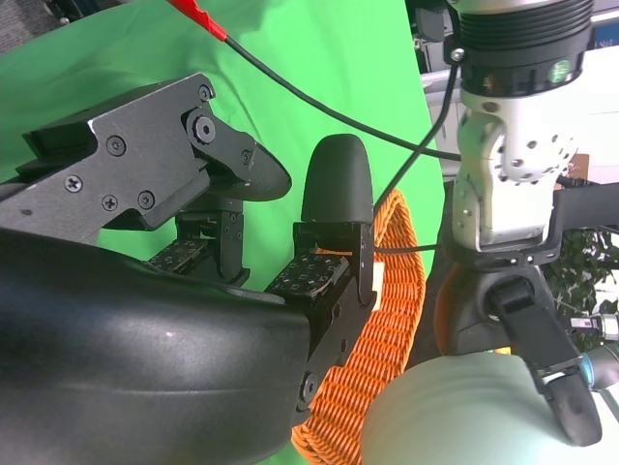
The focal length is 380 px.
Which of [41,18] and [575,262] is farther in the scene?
[575,262]

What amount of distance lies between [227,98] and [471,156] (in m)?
0.212

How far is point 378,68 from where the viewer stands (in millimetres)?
593

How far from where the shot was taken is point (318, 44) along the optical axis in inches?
17.67

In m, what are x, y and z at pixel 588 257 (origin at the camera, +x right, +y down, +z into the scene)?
(2.772, 0.259, 3.761)

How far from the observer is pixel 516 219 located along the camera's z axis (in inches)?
9.07

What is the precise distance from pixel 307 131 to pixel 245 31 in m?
0.122

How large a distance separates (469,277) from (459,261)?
1.5 cm

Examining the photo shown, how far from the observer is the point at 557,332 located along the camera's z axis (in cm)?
23.0

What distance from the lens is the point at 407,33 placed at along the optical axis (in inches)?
27.85

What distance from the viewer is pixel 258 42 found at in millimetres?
361

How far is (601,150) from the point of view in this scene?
206.5cm

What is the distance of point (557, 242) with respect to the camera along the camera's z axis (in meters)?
0.242

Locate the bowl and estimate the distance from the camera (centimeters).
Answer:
(464, 412), 22.9 centimeters

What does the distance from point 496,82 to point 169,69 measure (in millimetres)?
229

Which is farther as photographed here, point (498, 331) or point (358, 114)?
point (358, 114)

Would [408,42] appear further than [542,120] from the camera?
Yes

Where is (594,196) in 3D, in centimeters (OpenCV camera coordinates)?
(17.6, -2.2, 23.3)
